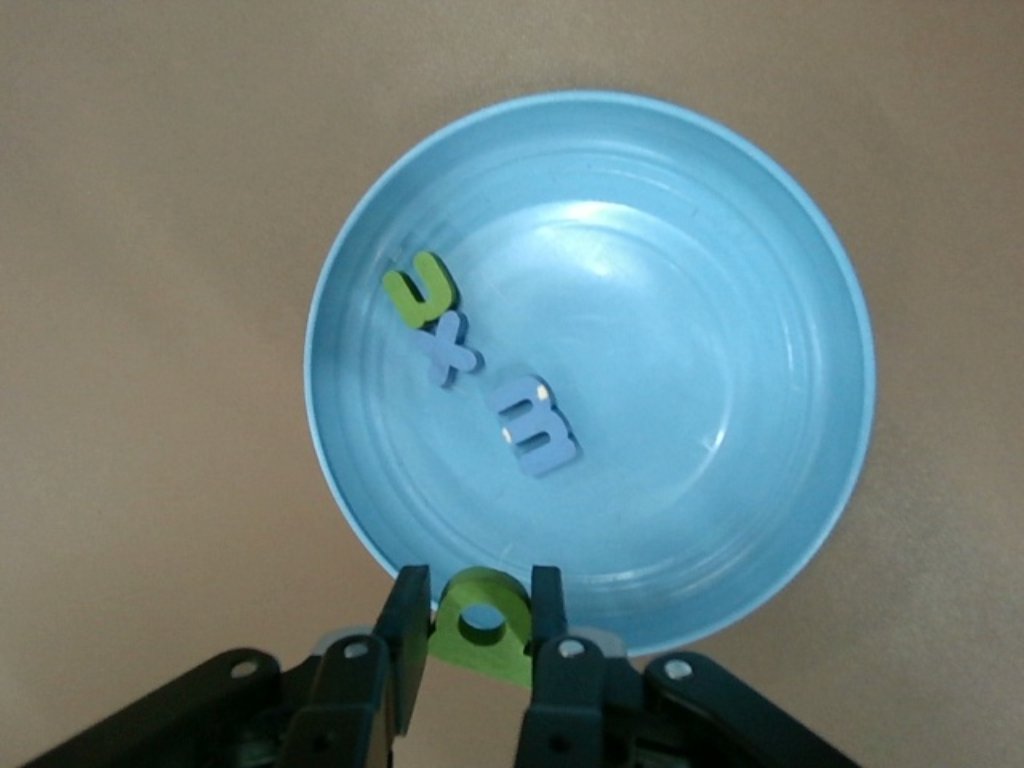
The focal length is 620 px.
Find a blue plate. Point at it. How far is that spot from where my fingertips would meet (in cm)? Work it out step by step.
Where the fingertips would meet: pixel (478, 625), depth ≈ 16.4 cm
Blue plate: pixel (637, 260), depth ≈ 22.6 cm
Forward = object depth − fingertip depth = 22.6 − 16.4 = 6.2 cm
Right of the fingertips ≈ 5.4 cm
Down from the fingertips ≈ -11.0 cm
Straight-line distance = √(forward² + right² + down²) = √(6.2² + 5.4² + (-11.0)²) = 13.7 cm
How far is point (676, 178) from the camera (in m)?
0.211
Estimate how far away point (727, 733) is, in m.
0.094
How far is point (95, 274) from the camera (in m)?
0.281
